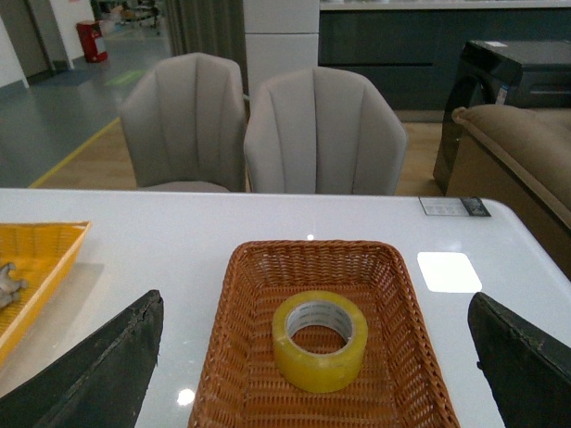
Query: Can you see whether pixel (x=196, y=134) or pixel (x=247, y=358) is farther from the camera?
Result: Pixel (x=196, y=134).
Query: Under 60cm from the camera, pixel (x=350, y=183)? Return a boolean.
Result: False
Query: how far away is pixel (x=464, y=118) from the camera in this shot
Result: 141.1cm.
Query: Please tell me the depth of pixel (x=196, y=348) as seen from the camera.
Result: 47.7cm.
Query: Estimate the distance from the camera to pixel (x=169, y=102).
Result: 134.6cm.
